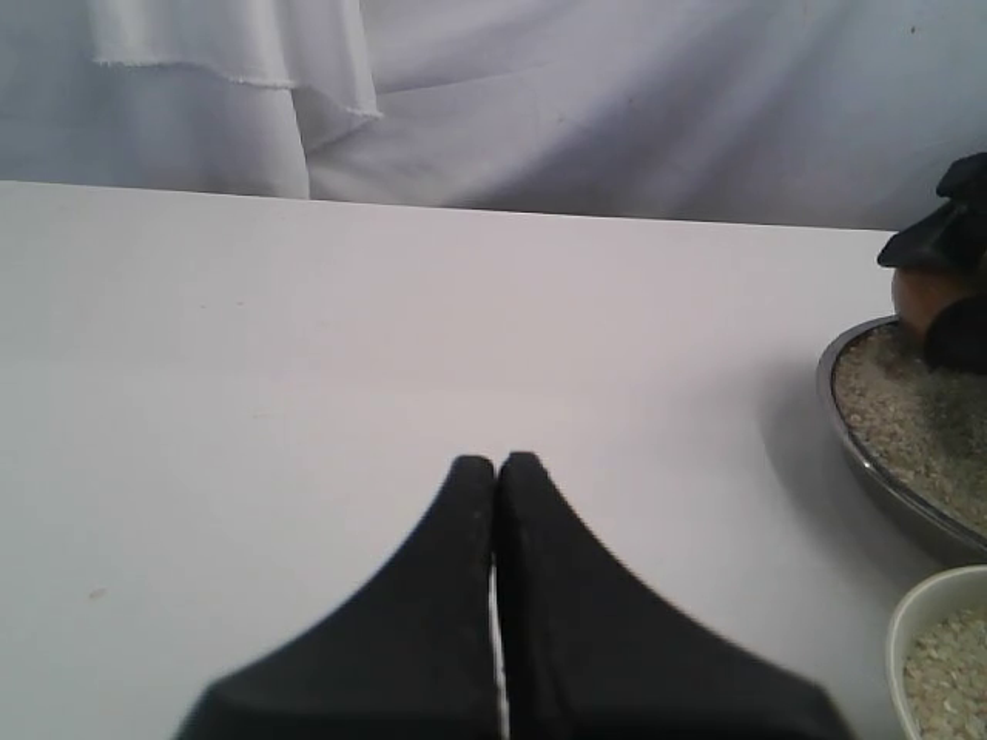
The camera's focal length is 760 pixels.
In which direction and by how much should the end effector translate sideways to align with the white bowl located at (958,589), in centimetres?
Roughly 16.2 centimetres right.

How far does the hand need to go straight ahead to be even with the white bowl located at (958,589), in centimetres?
Approximately 11.9 centimetres.

